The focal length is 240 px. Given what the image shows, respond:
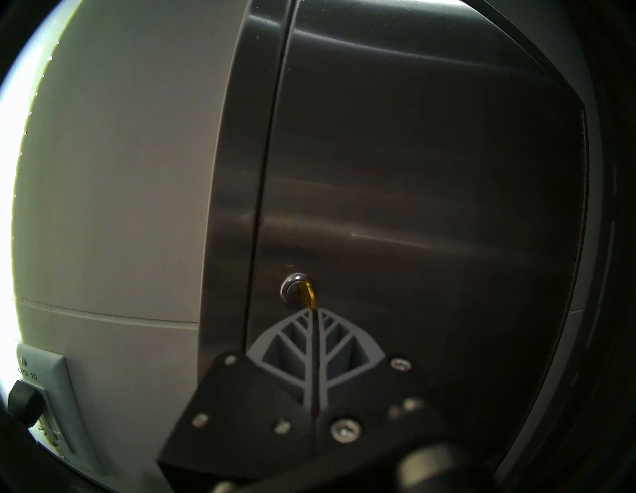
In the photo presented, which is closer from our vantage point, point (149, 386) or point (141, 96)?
point (141, 96)

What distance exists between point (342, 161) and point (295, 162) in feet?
0.092

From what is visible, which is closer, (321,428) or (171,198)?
(321,428)

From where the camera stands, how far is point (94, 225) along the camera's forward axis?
107mm

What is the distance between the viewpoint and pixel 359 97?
13.4cm

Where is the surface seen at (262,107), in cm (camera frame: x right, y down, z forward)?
(-2.9, -7.3, 12.0)

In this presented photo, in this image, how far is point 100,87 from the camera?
0.097 meters

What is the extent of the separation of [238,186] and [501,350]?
27.5 centimetres

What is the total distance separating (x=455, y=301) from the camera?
0.179 metres

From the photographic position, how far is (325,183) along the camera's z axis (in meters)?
0.135

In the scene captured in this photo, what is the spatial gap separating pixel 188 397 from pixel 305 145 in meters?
0.165

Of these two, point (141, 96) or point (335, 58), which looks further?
point (335, 58)

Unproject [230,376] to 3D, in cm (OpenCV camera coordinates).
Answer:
(-2.8, 4.1, 7.3)

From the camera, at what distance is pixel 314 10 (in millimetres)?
118

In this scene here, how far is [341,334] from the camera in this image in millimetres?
103

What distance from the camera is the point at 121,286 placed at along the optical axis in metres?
0.116

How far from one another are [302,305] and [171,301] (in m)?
0.073

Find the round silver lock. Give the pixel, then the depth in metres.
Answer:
(292,288), 0.138 metres
